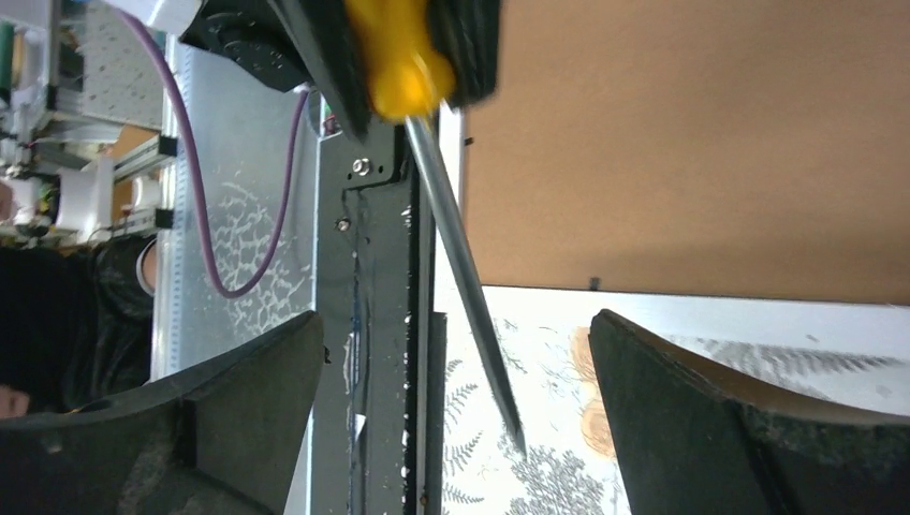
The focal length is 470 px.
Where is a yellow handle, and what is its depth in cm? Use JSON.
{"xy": [409, 70], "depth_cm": 7.4}
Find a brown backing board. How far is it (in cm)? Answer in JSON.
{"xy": [687, 160], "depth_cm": 20.6}
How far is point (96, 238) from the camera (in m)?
0.844
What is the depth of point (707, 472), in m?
0.079
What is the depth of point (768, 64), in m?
0.187
